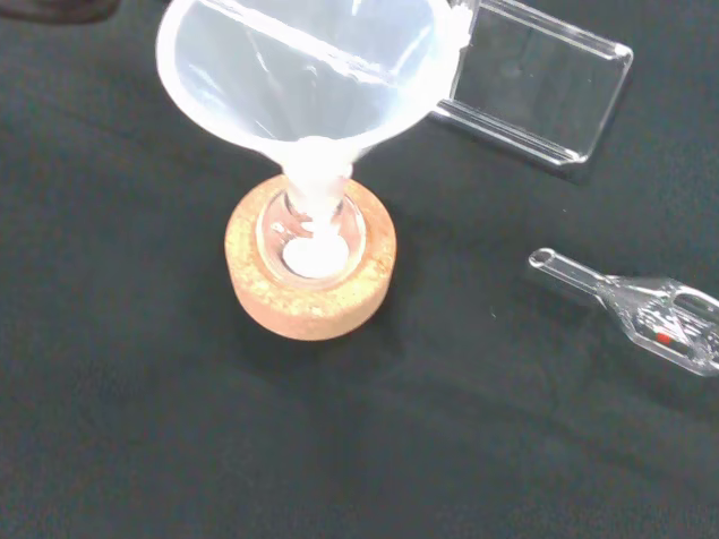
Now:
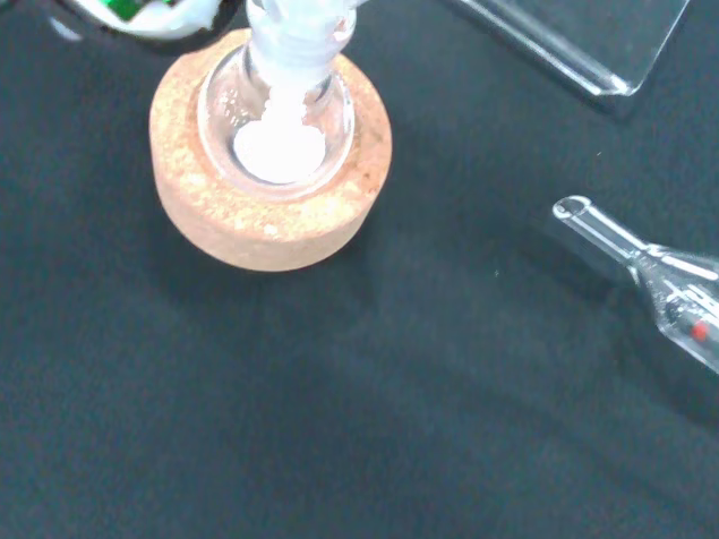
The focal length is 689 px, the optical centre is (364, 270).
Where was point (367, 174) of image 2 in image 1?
[380, 261]
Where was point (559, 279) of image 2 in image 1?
[543, 312]
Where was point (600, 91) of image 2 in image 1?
[559, 162]
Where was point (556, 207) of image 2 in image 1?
[531, 259]
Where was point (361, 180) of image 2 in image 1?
[376, 265]
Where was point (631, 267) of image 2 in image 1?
[596, 295]
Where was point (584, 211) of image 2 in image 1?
[552, 258]
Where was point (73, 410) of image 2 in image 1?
[200, 457]
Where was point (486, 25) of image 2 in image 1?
[460, 128]
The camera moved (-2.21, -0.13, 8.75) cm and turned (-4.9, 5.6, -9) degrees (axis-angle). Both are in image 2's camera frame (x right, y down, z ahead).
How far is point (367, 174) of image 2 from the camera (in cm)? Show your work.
In image 1: (380, 261)
Lens distortion: small
Corrected for the turn = (380, 261) rotated by (4.9, -5.6, 9) degrees = (319, 199)
Shift in x = 319 - 367 = -48 px
Pixels from centre = 319 - 364 = -45 px
Depth = (focal length × move right - pixels from centre × move ahead) / shift = (689 × (-2.21) - (-45) × 8.75) / (-48) = (-1522.69 - (-393.75)) / (-48) = -1128.94 / (-48) = 23.5 cm
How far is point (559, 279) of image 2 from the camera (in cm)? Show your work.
In image 1: (543, 312)
Lens distortion: small
Corrected for the turn = (543, 312) rotated by (4.9, -5.6, 9) degrees = (469, 275)
Shift in x = 469 - 559 = -90 px
Pixels from centre = 469 - 364 = 105 px
Depth = (focal length × move right - pixels from centre × move ahead) / shift = (689 × (-2.21) - 105 × 8.75) / (-90) = (-1522.69 - 918.75) / (-90) = -2441.44 / (-90) = 27.1 cm
